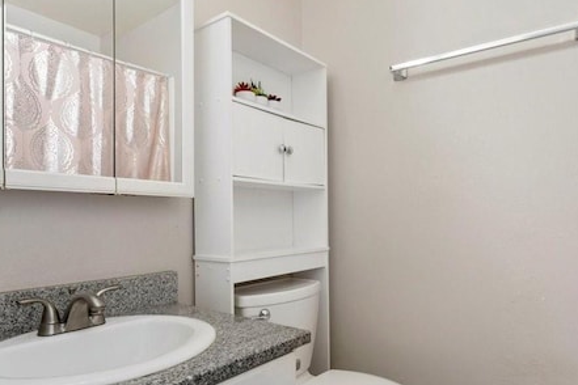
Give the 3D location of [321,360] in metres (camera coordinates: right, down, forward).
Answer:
(0.14, 0.73, 1.61)

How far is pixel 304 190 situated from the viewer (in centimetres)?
172

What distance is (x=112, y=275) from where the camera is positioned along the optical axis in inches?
43.8

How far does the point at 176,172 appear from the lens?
48.0 inches

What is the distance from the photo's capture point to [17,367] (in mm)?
762

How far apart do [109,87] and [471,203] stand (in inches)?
48.8

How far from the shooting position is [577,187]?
1.21 m

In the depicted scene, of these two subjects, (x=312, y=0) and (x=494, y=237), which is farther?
(x=312, y=0)

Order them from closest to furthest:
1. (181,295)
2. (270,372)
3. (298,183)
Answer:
(270,372) < (181,295) < (298,183)

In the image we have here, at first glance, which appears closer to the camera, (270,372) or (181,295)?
(270,372)

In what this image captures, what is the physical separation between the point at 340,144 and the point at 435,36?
56cm

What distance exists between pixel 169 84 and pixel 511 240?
1247 mm

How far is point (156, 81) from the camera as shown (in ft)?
3.98

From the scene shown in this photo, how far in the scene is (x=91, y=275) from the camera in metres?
1.06

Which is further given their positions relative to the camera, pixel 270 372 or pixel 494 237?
pixel 494 237

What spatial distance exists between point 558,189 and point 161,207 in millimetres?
1293

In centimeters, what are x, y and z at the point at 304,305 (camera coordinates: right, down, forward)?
(6, 44, 146)

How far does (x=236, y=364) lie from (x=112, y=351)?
0.39m

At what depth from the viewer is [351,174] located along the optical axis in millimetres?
1718

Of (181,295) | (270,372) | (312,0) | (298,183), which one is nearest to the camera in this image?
(270,372)

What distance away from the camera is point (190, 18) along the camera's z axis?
129 cm

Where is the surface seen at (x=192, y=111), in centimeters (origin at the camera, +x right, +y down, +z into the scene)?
(-31, -25, 126)

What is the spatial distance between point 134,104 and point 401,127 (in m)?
1.00
